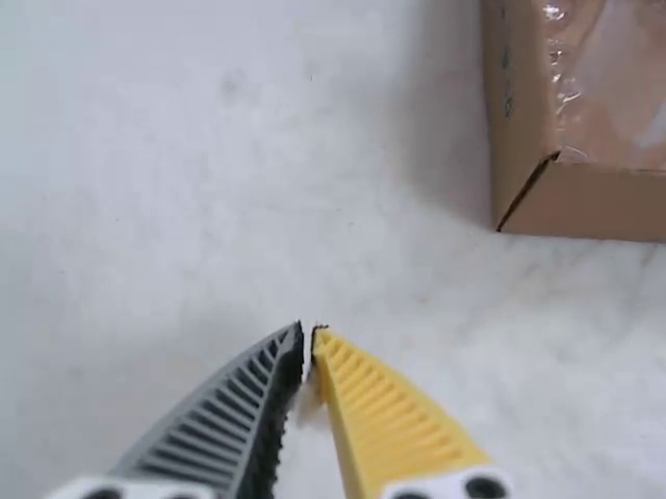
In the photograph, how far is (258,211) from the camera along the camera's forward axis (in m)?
0.182

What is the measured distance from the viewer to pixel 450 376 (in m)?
0.157

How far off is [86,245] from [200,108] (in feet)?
0.239

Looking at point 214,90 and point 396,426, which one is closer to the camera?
point 396,426

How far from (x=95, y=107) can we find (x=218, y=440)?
0.566 ft

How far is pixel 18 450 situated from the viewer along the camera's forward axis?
0.154 metres

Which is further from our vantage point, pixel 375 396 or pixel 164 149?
pixel 164 149

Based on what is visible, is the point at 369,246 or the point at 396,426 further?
the point at 369,246

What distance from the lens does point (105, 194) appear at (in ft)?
0.615

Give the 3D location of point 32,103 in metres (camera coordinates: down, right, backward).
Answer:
(-0.065, -0.132, -0.206)

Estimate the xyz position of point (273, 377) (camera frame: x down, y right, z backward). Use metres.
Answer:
(0.029, -0.014, -0.107)

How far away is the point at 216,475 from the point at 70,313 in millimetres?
119

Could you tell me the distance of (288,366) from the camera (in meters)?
0.118

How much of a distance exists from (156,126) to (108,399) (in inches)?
4.35

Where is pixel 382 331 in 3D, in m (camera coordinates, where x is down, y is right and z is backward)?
(0.028, 0.017, -0.164)

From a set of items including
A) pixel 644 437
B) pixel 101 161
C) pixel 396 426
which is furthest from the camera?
pixel 101 161

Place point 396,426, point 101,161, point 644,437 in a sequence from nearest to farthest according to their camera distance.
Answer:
point 396,426, point 644,437, point 101,161

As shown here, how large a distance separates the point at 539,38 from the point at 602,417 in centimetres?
12.0

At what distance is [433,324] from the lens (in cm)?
16.4

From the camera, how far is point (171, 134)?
0.647ft

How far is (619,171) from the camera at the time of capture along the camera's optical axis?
0.130 meters

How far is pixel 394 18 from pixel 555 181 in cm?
12.2

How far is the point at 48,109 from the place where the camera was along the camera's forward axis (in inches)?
8.06
